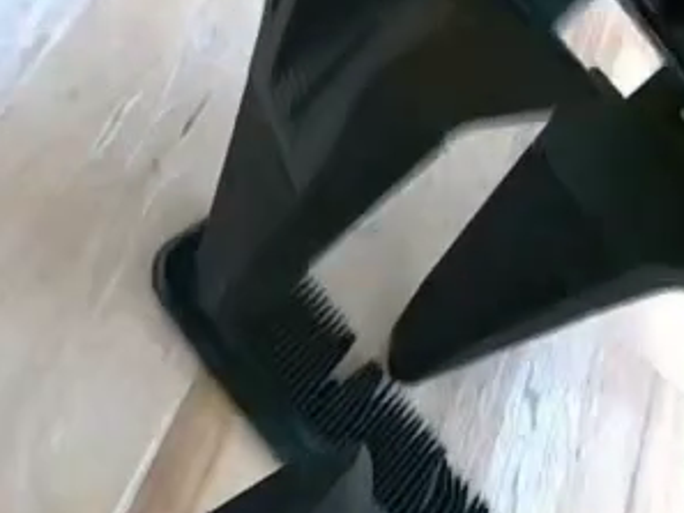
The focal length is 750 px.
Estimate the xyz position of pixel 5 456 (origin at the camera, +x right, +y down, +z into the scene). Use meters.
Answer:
(-0.048, 0.029, 0.113)

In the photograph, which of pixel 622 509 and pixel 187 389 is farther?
pixel 622 509

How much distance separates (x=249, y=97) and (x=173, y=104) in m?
0.036

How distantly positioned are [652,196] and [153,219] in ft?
0.284

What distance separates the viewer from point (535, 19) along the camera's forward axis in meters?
0.073

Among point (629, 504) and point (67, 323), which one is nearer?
point (67, 323)

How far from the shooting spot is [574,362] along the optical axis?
18.3cm

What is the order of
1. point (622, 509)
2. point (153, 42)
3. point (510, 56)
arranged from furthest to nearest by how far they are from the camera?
point (622, 509) > point (153, 42) > point (510, 56)

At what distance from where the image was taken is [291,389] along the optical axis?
0.140 meters

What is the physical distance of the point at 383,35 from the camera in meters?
0.090

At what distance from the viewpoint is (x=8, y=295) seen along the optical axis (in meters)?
0.119

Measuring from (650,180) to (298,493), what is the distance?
8.5 centimetres

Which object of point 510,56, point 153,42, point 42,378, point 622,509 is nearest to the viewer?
point 510,56

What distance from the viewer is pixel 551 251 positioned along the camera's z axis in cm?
13.4

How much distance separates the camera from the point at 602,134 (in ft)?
0.446

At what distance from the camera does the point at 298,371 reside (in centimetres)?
14.1

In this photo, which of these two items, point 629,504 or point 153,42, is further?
point 629,504

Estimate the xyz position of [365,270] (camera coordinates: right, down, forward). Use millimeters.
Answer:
(5, 3, 155)

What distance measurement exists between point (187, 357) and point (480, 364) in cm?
6.7

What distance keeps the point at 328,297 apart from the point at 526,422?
59 mm

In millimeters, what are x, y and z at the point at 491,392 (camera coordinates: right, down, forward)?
(34, 31, 166)

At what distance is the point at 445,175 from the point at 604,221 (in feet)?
0.167

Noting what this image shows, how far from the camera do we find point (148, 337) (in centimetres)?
12.8
